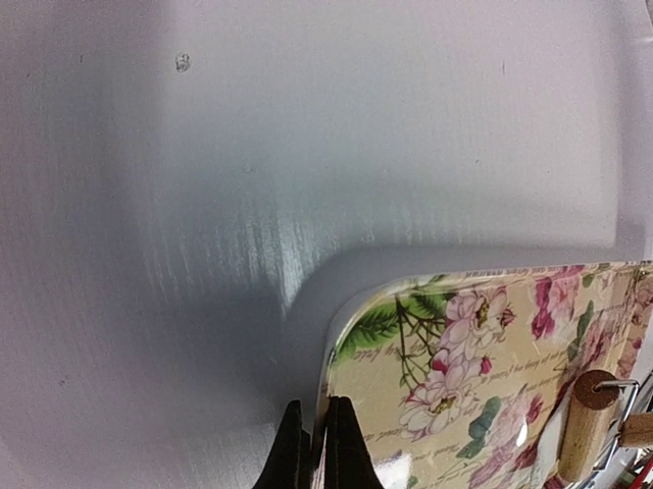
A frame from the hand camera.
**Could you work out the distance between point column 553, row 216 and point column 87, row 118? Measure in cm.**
~17.0cm

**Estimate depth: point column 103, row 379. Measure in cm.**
~7.7cm

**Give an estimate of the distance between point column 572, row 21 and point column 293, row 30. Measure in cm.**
~15.7cm

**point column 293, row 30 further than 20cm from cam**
nope

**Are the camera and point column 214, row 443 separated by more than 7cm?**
yep

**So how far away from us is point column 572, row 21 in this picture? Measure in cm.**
~12.2cm

